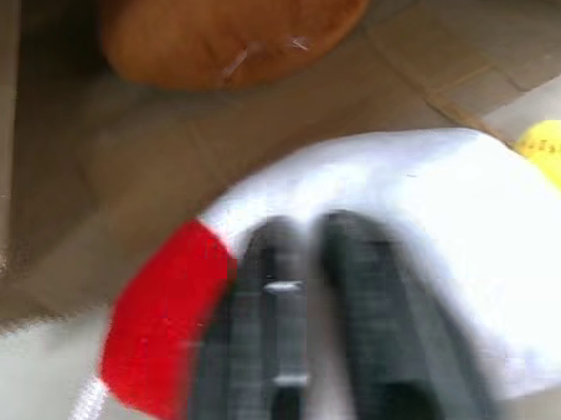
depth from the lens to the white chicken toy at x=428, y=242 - 9.3 centimetres
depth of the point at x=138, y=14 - 13.8 centimetres
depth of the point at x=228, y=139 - 15.4 centimetres
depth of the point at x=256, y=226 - 9.4 centimetres
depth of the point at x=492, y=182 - 9.8 centimetres
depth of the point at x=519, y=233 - 9.4 centimetres
